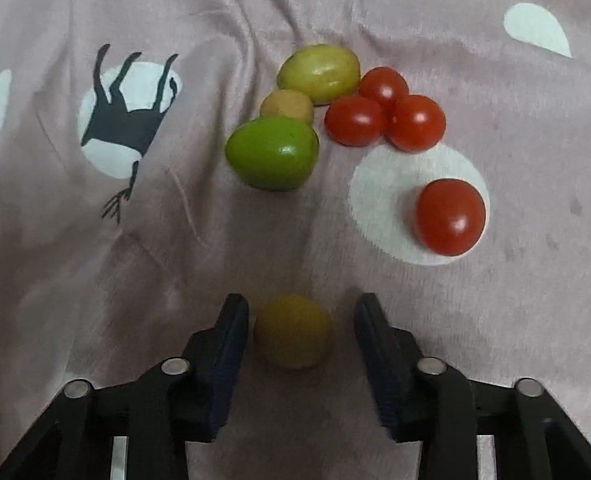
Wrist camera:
The depth of the small brown fruit @ (288, 107) is 156 millimeters.
The green oval fruit @ (274, 154) lies at roughly 140 millimeters from the camera.
Relative to the camera, the yellow-green fruit @ (319, 73) sits at a depth of 161 millimeters.
In this image, the depth of the pink dotted blanket @ (553, 101) is roughly 151 millimeters.
The yellow-green fruit @ (319, 73) and the small yellow fruit @ (293, 330) are 127 millimeters apart.
Comparing the spot at (319, 162) and the small yellow fruit @ (293, 330), the more distant object is the spot at (319, 162).
Seen from the camera, the spot at (88, 113) lies further off than the spot at (483, 265) by about 30 millimeters.
